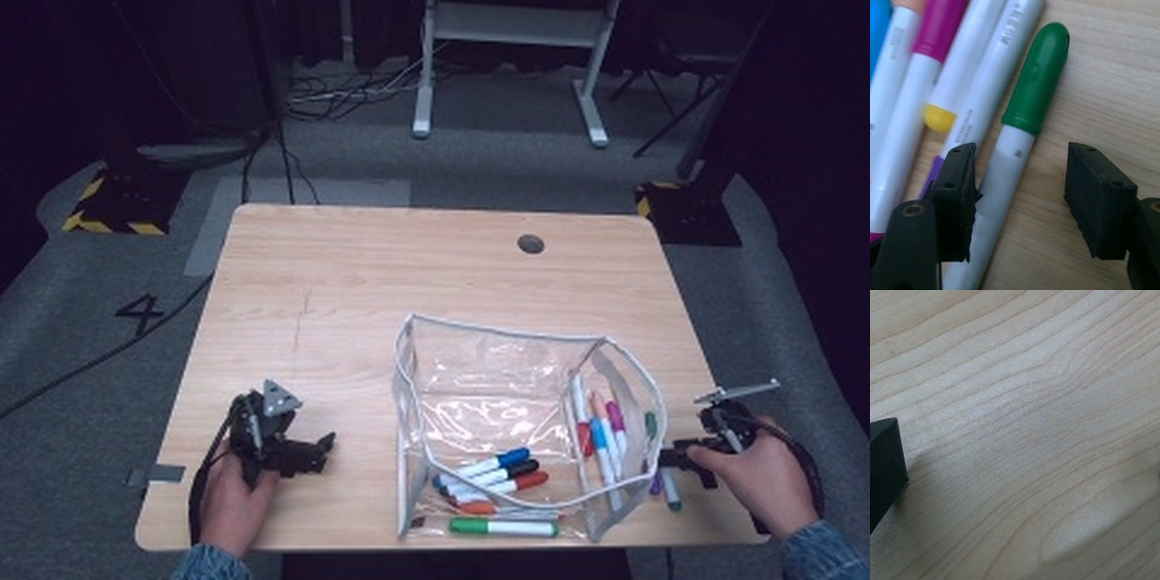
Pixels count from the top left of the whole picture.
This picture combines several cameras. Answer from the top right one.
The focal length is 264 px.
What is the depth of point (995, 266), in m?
0.115
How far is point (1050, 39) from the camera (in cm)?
10.5
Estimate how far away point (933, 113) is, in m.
0.114
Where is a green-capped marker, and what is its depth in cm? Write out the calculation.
Location: (1027, 103)
Endpoints: (1019, 128), (1059, 23)
Span in the image = √((1059 − 1019)² + (128 − 23)²) = 112 px
Physical span ≈ 4.6 cm
Depth = focal length × physical span ÷ span in the image = 264 × 4.6 ÷ 112 = 10.8 cm
